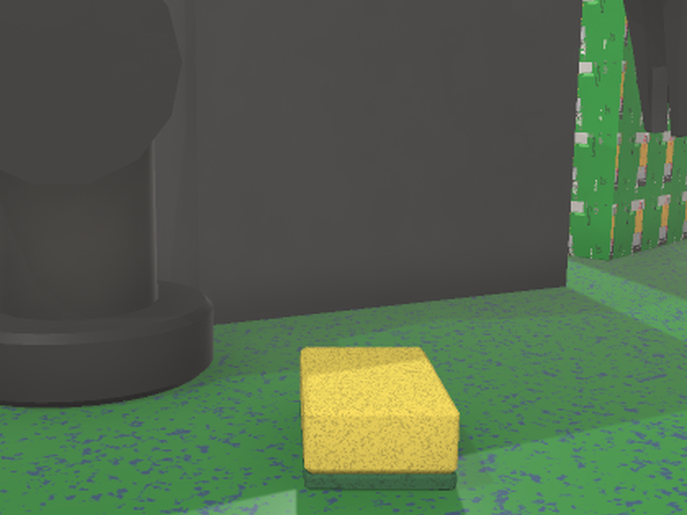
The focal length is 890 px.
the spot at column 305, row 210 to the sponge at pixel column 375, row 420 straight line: 276 mm.
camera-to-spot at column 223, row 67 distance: 533 mm.
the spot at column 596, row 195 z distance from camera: 814 mm.
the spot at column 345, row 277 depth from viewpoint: 598 mm.
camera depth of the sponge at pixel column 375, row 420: 316 mm.
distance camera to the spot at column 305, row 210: 575 mm.
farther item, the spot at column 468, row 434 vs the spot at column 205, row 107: The spot at column 205, row 107.
